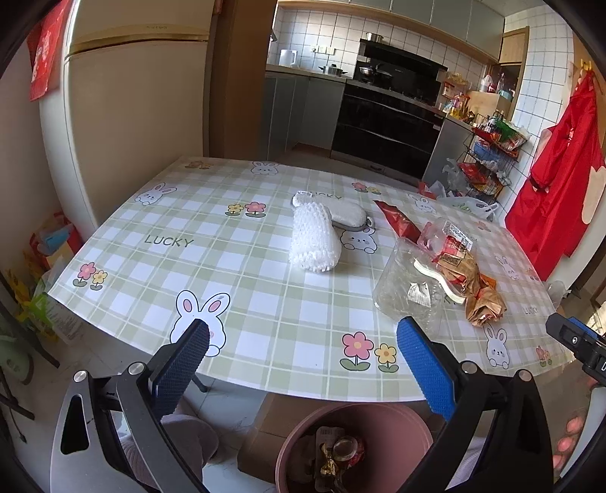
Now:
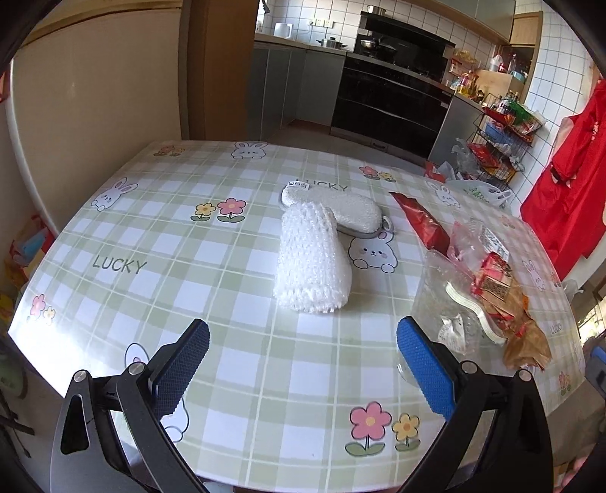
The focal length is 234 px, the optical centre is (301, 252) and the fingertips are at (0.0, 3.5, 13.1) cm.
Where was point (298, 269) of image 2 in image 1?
[306, 240]
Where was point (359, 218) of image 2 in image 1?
[348, 216]
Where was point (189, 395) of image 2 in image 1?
[228, 322]
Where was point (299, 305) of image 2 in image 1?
[306, 264]
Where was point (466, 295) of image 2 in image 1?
[431, 268]
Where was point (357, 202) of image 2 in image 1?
[348, 206]
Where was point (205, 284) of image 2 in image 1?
[240, 254]
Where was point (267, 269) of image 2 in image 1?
[283, 246]
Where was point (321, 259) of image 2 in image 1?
[321, 234]
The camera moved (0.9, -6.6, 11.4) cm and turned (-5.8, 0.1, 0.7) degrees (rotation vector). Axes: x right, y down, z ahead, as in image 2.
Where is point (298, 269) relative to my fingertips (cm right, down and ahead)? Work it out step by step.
Match in image 1: (306, 240)
Lens distortion: small
Corrected for the turn = (306, 240) rotated by (5.8, -0.1, -0.7) degrees = (305, 216)
Shift in y = 216 - 269 = -53 px
Pixels from centre = 216 - 252 = -36 px
Depth = (focal length * move down - pixels from centre * move ahead) / shift = (234 * (-6.6) - (-36) * 11.4) / (-53) = (-1544.4 - (-410.4)) / (-53) = -1134 / (-53) = 21.4 cm
Right of the camera = (x - centre x) * depth / focal length = (298 - 301) * 21.4 / 234 = -0.3 cm
Down from the camera = (y - centre y) * depth / focal length = (269 - 252) * 21.4 / 234 = 1.6 cm
Offset = (right, down, depth) - fingertips = (-0.3, 1.6, 21.4) - (0.0, 3.5, 13.1) = (-0.3, -1.9, 8.3) cm
Is that point where the fingertips would close? no
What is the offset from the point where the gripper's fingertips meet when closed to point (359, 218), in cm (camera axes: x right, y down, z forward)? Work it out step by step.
Match in image 1: (348, 216)
Lens distortion: small
Corrected for the turn = (348, 216) rotated by (5.8, -0.1, -0.7) degrees = (348, 191)
Shift in y = 191 - 218 = -27 px
Pixels from centre = 191 - 252 = -61 px
Depth = (focal length * move down - pixels from centre * move ahead) / shift = (234 * (-6.6) - (-61) * 11.4) / (-27) = (-1544.4 - (-695.4)) / (-27) = -849 / (-27) = 31.4 cm
Right of the camera ≈ 8.0 cm
Down from the camera ≈ -4.6 cm
Offset = (right, down, depth) - fingertips = (8.0, -4.6, 31.4) - (0.0, 3.5, 13.1) = (8.0, -8.1, 18.3) cm
Is that point where the fingertips would close? no
